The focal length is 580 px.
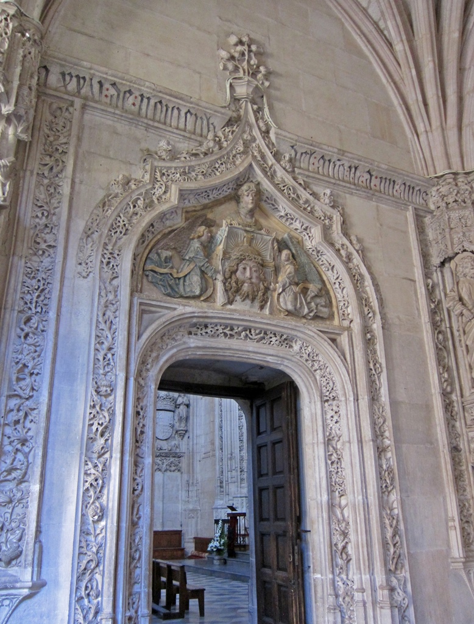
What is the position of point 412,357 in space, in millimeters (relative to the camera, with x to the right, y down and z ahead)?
(1995, 517, 6656)

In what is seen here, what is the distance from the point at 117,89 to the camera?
5.75 meters

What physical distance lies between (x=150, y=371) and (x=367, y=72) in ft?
17.3

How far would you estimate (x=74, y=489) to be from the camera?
4430 mm

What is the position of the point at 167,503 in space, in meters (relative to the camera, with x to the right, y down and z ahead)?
(-2.06, 5.66, 17.25)

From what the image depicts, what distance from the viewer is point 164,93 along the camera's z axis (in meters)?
5.92

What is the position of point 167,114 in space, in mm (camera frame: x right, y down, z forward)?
(-716, -2028, 5996)

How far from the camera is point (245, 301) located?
591cm

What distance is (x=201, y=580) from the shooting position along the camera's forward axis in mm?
12000

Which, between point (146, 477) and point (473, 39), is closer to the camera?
point (146, 477)

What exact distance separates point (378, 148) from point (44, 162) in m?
4.29

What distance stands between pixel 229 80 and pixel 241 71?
236 mm

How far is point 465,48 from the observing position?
783 centimetres

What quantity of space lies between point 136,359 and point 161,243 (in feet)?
4.30

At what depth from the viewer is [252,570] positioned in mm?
7145

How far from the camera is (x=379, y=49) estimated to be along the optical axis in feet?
26.1

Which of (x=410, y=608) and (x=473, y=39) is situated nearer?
(x=410, y=608)

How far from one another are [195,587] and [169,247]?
4.94 metres

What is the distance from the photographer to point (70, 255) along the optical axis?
504 cm

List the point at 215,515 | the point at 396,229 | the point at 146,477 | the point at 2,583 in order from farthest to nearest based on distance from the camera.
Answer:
1. the point at 215,515
2. the point at 396,229
3. the point at 146,477
4. the point at 2,583

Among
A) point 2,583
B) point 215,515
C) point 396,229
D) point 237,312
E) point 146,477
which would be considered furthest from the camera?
point 215,515

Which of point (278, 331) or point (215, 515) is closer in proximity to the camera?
point (278, 331)

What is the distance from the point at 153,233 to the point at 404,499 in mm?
3688
